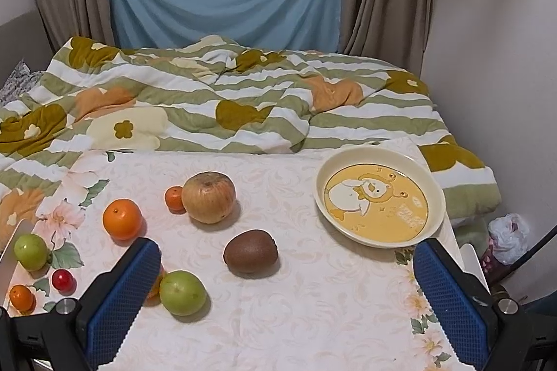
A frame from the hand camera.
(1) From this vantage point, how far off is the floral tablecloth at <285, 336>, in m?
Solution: about 0.284 m
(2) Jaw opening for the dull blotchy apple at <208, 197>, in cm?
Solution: about 7.2 cm
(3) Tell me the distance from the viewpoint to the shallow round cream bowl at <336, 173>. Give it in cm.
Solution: about 47.7 cm
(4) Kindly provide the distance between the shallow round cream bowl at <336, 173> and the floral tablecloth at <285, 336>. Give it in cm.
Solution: about 26.9 cm
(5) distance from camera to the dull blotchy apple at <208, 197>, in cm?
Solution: about 36.5 cm
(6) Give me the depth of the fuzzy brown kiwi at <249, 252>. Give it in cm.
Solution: about 33.0 cm
